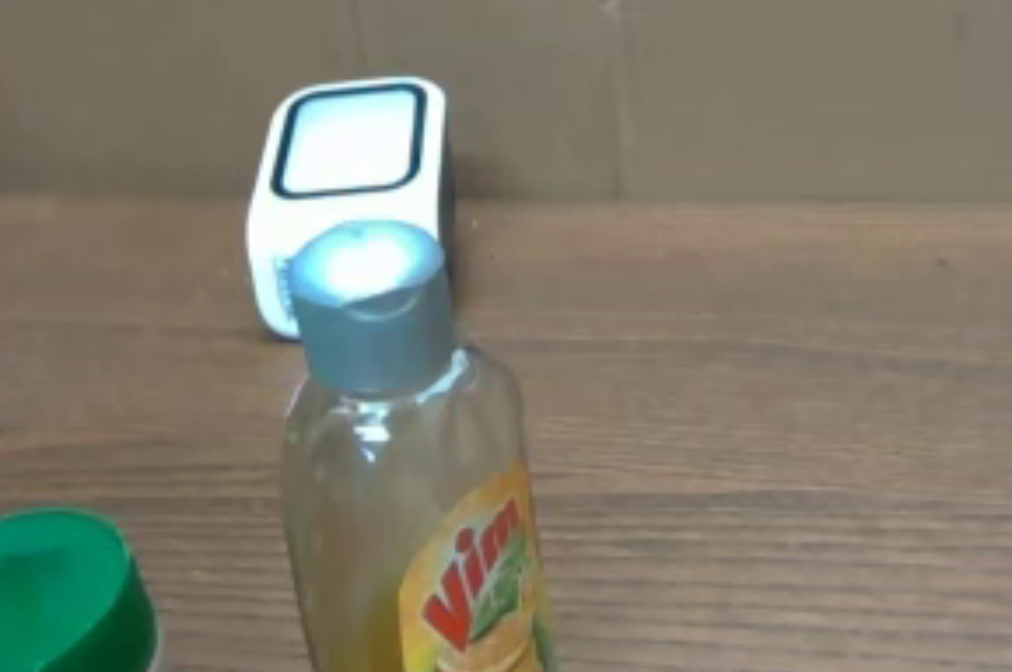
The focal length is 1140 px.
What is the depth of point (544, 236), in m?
0.618
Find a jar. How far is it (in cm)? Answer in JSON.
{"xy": [22, 600], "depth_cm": 25.4}
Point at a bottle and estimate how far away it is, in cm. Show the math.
Position in the image: (428, 617)
Edges: (297, 577), (536, 539)
Apparent size = √((536 − 297)² + (577 − 539)²) = 242 px
Actual size ≈ 5.1 cm
Depth = focal length × actual size / apparent size = 1140 × 5.1 / 242 = 24.0 cm
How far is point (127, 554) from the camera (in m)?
0.265
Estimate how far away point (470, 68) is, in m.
0.640
